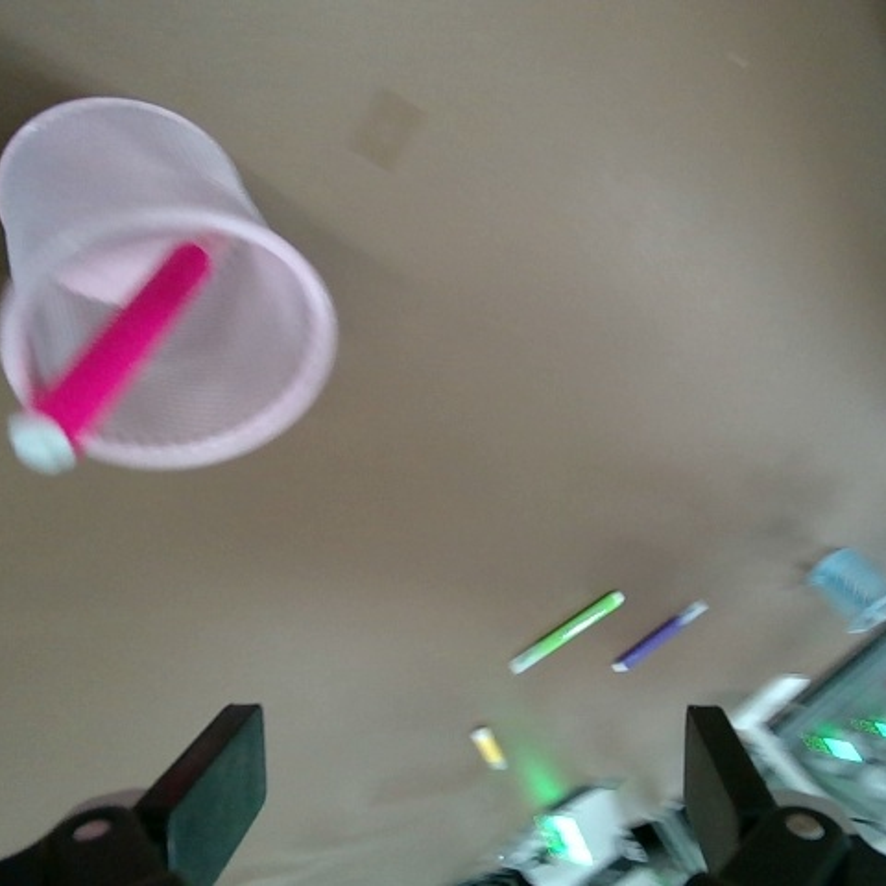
In the plane normal to the approach direction, the tool must move to align with the pink marker by 0.114 meters to the left and 0.088 meters up.
To line the gripper up with the pink cup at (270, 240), it needs to move 0.063 meters to the left.
In image space, the end effector points at the pink cup after moving up.
Measured along the approach axis, the fingertips are short of the pink cup by 0.053 meters.
